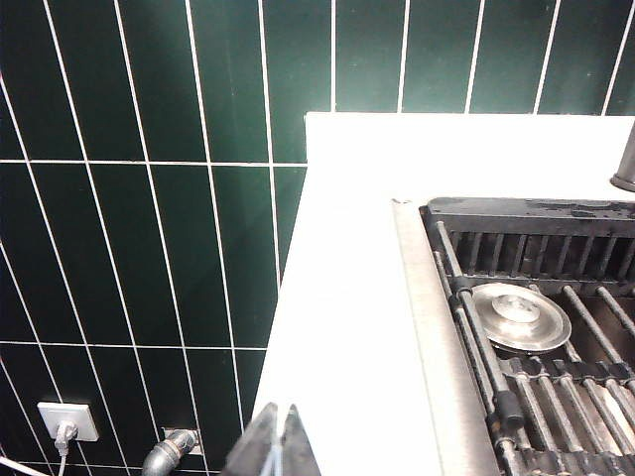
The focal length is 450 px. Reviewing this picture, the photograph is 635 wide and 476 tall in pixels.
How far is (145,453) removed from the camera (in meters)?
0.824

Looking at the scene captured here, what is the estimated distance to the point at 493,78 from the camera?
0.501m

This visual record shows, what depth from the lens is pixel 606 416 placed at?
299 millimetres

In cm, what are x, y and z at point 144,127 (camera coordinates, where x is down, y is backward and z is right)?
(-13.3, -53.7, -21.6)

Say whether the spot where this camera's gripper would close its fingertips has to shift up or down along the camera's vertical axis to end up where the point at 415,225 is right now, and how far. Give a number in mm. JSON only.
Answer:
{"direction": "up", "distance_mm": 50}

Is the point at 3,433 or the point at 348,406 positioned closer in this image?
the point at 348,406

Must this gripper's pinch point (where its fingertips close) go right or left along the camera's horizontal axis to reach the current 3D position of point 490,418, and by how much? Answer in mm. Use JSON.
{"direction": "right", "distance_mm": 94}

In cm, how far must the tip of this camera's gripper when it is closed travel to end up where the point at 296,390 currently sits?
14.3

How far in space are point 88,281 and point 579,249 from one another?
61.9 centimetres

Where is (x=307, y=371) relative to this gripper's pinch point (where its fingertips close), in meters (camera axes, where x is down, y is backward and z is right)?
(0.034, -0.148, -0.001)

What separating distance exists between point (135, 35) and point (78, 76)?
3.38 inches

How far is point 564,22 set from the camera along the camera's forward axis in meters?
0.471

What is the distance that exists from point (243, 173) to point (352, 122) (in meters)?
0.149

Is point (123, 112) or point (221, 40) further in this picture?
point (123, 112)

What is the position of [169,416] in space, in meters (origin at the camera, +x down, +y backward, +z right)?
(0.303, -0.775, -0.269)

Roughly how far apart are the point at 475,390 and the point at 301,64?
394 mm

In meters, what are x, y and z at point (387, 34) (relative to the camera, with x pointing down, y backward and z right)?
(-0.218, -0.482, 0.065)

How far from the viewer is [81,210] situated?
1.947ft

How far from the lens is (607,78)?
1.625 feet

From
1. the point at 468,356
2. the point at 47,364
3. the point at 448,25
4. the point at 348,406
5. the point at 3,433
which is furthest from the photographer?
the point at 3,433

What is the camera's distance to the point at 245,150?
547 mm

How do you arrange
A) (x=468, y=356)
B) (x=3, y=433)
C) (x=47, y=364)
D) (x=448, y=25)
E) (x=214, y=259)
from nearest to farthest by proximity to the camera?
(x=468, y=356), (x=448, y=25), (x=214, y=259), (x=47, y=364), (x=3, y=433)

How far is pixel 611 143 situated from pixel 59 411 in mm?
915

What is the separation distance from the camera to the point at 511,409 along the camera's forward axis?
8.84 inches

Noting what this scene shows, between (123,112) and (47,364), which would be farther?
(47,364)

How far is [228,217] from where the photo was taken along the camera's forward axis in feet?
1.937

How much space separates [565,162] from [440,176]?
155mm
